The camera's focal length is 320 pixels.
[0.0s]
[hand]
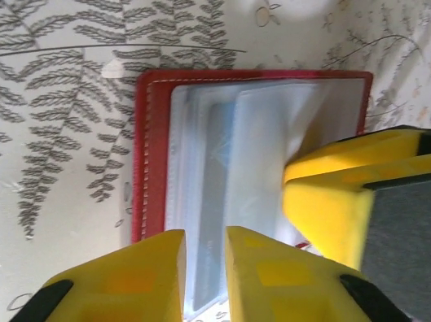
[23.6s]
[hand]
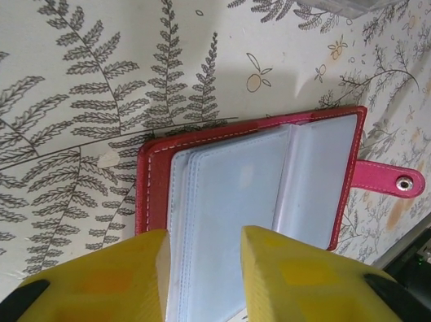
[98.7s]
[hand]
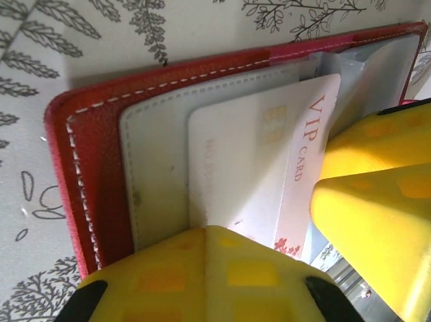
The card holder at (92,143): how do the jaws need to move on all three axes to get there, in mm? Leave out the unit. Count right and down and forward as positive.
[-23, -42, -16]

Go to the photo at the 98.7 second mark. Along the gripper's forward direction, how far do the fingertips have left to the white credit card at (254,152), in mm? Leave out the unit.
10

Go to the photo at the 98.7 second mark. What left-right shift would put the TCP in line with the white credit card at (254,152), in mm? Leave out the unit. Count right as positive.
+14

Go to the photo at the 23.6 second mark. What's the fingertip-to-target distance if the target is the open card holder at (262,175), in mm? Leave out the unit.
55

